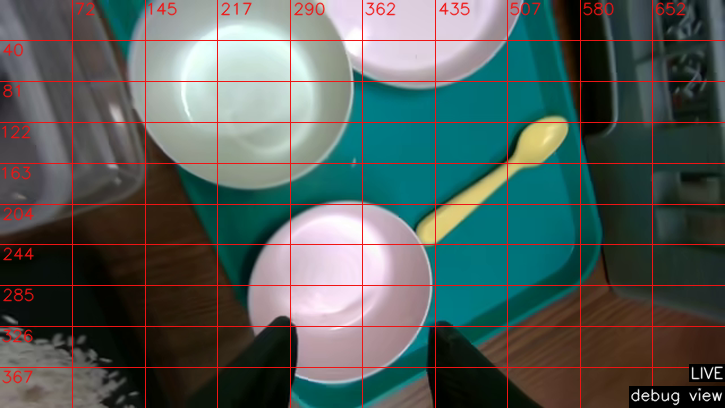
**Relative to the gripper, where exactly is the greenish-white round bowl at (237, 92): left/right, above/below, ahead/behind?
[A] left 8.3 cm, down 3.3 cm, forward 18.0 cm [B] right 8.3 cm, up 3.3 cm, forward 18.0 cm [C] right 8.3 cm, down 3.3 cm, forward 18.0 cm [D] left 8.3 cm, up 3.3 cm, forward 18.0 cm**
D

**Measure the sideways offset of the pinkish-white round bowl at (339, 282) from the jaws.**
left 1.8 cm

